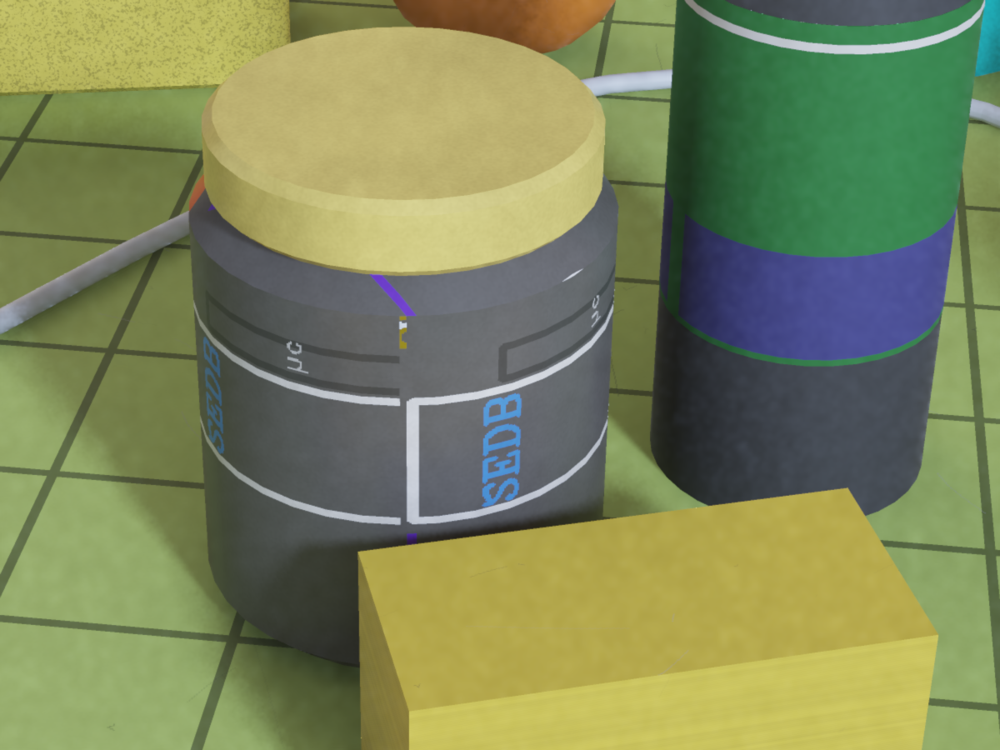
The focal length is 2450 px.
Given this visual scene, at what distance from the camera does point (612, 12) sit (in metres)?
0.734

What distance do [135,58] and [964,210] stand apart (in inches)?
9.03

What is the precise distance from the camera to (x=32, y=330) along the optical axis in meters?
0.577

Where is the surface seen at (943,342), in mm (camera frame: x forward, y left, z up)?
(580, -105, 8)

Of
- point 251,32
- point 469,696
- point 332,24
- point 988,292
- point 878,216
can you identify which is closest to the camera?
point 469,696

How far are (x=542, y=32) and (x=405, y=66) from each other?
8.76 inches

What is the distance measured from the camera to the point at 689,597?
0.422 metres

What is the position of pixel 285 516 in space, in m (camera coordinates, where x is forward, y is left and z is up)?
(0.455, 0.040, -0.026)

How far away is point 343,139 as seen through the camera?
43.6cm

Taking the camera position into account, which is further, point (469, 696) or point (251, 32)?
point (251, 32)

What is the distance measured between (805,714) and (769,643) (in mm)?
15

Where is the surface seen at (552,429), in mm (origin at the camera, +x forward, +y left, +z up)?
(451, -10, -10)

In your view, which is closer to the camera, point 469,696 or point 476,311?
point 469,696

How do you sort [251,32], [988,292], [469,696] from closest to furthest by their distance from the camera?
[469,696] → [988,292] → [251,32]

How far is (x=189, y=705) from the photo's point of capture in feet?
1.528

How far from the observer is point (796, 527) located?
440 mm

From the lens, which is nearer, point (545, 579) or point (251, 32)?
point (545, 579)

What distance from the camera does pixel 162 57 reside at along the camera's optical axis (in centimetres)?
67.8

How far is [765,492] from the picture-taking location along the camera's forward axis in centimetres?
51.4

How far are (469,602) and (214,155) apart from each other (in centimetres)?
9.1

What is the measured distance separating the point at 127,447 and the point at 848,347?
15.9 centimetres

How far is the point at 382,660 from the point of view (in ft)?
1.368

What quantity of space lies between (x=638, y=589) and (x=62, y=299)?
21.5cm
